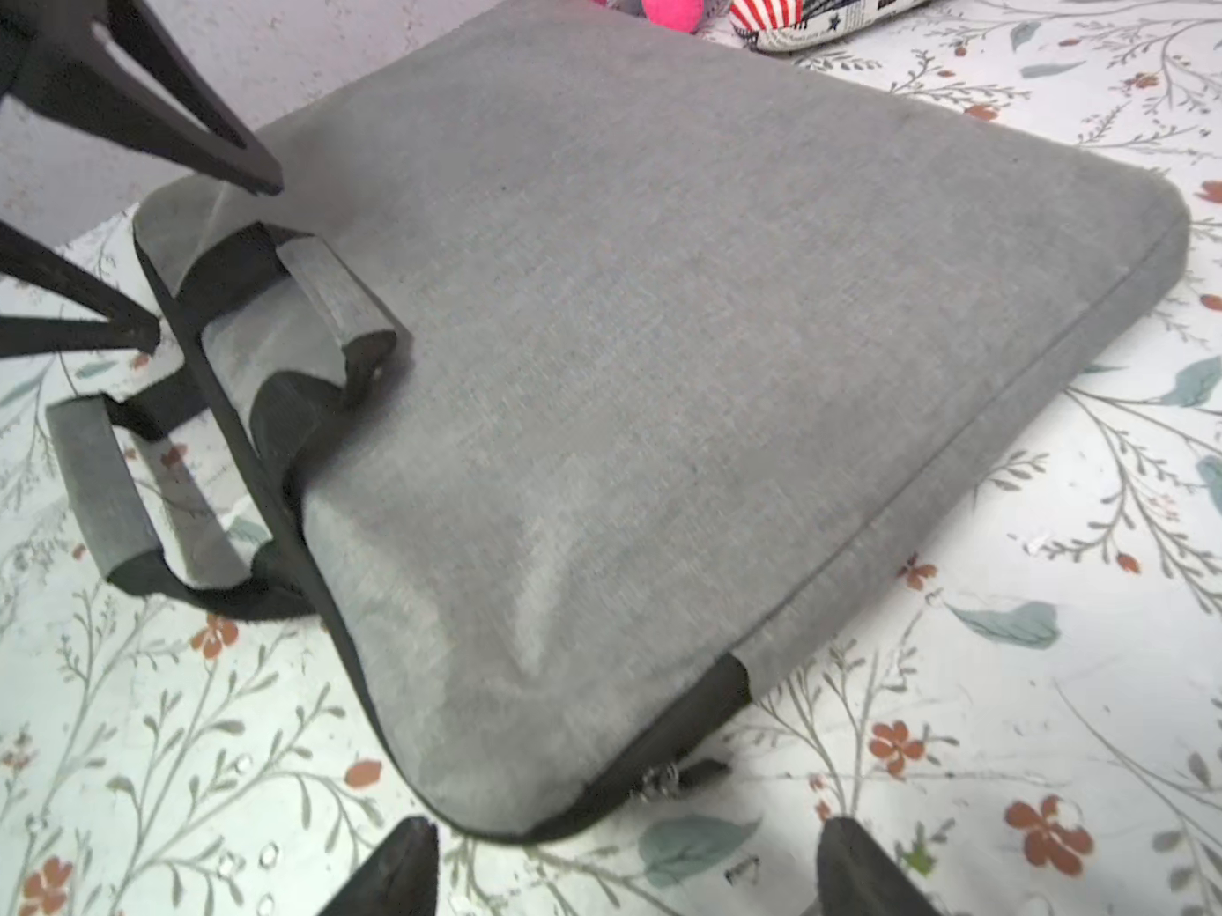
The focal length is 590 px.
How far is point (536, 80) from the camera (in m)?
0.32
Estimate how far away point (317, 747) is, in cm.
18.3
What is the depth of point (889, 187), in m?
0.21
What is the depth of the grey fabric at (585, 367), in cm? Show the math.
Physical span ≈ 27.8 cm
Endpoints: (305, 533), (994, 126)
Apparent span = √((994 − 305)² + (533 − 126)²) = 800 px
Distance = focal length × physical span ÷ apparent span = 590 × 27.8 ÷ 800 = 20.5 cm
